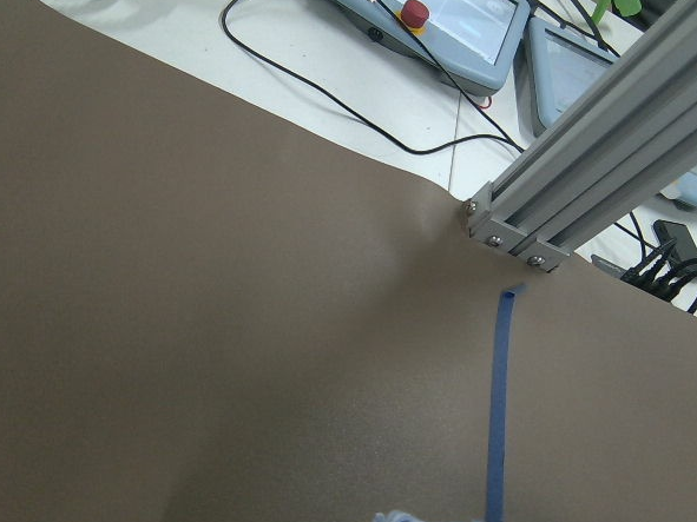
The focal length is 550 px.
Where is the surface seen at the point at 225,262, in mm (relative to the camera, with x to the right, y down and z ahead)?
(-61, 1, 273)

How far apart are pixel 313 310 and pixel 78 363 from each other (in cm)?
10.9

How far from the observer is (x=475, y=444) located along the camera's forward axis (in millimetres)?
279

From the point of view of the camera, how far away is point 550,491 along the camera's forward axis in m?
0.284

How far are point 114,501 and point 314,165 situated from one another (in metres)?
0.206

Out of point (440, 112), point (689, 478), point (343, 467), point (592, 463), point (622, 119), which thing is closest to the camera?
point (343, 467)

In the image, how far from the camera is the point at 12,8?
11.78 inches

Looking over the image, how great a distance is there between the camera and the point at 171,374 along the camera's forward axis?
23.5 centimetres

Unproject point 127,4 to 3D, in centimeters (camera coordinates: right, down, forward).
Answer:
(-19.7, -23.0, 49.2)

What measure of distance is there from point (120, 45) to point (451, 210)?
0.222 metres

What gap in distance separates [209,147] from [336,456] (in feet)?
0.582

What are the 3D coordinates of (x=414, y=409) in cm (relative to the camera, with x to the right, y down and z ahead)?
(3.3, 7.5, 27.5)

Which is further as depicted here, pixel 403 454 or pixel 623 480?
pixel 623 480

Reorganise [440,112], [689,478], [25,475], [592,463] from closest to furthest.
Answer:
[25,475] → [592,463] → [689,478] → [440,112]

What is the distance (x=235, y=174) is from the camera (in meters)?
0.303

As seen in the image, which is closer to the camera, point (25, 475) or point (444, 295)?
point (25, 475)

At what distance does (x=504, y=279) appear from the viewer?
0.347 meters

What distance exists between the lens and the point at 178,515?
0.687ft

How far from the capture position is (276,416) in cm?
24.4

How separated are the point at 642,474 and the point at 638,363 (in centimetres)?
7.6

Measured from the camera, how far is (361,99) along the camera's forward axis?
553mm

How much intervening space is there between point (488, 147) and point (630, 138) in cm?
33.2

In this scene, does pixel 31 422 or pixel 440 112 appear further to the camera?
pixel 440 112
